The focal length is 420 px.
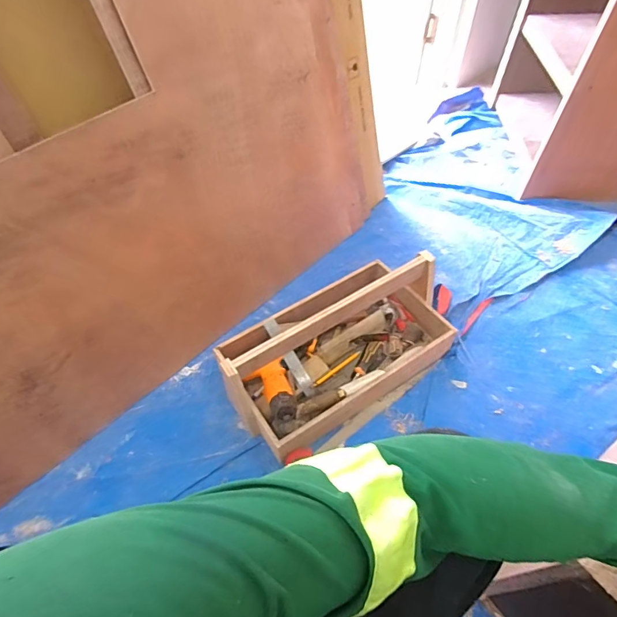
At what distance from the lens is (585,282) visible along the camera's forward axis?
3.643 ft

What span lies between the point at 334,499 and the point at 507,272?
41.33 inches

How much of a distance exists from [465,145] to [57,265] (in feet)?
4.220

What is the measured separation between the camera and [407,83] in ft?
5.729

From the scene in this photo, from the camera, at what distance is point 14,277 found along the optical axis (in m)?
0.678

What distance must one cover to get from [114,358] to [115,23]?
0.598 m

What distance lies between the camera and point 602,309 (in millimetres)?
1068

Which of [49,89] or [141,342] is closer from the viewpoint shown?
[49,89]

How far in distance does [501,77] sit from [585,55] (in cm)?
46.0

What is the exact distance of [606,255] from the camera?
3.789 feet

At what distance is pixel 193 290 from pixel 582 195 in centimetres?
114.7

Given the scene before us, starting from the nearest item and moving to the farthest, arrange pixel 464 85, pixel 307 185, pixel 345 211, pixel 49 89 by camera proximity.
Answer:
pixel 49 89
pixel 307 185
pixel 345 211
pixel 464 85

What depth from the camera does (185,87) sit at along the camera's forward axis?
30.23 inches

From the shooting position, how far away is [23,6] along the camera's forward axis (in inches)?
24.52

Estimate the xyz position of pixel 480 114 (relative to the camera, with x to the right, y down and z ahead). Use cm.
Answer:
(58.2, -66.3, 150.5)

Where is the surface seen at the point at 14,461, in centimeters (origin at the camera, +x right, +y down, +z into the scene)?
(-56.7, 29.4, 76.2)

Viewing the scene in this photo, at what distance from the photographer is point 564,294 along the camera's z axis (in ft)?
3.585

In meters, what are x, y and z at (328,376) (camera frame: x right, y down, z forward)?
(0.040, 0.151, 0.918)

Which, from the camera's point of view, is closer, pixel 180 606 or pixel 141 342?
pixel 180 606

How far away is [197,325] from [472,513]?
79.5 centimetres

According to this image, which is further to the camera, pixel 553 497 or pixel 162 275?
pixel 162 275

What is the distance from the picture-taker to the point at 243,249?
3.255 feet

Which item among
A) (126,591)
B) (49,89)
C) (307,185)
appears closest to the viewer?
(126,591)
